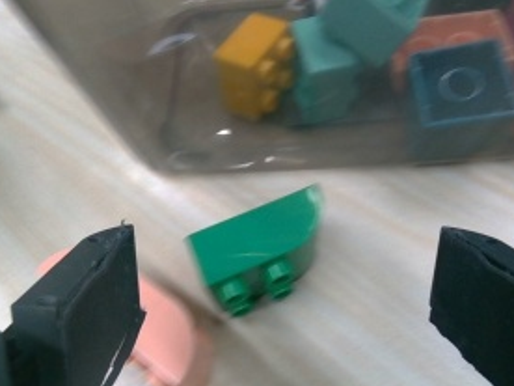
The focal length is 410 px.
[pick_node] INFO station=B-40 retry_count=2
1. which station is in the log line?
B-40
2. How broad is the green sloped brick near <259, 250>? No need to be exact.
4cm
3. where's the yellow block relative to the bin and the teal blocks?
The yellow block is in the bin, next to the teal blocks.
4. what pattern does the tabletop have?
pale wood-grain streaks
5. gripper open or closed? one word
open
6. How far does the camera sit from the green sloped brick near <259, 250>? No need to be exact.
13cm
